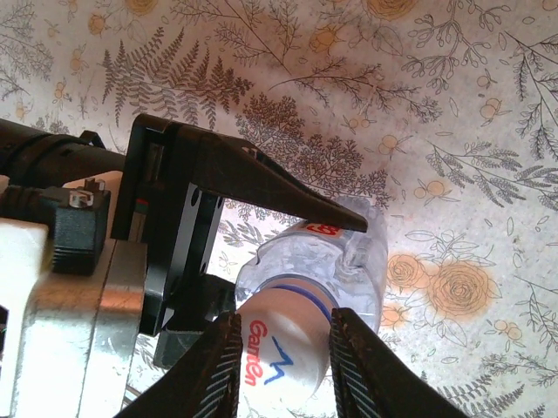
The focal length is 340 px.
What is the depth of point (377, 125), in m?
0.252
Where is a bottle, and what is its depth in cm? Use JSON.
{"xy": [315, 269], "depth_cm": 12.0}
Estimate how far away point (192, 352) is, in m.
0.067
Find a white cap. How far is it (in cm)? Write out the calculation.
Position in the image: (285, 324)
Edge pixels: (244, 346), (328, 346)
Size in pixels = 328 − 244 = 84 px
Physical size ≈ 2.2 cm
Depth = focal length × physical size / size in pixels = 340 × 2.2 / 84 = 8.9 cm
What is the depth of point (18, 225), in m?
0.073
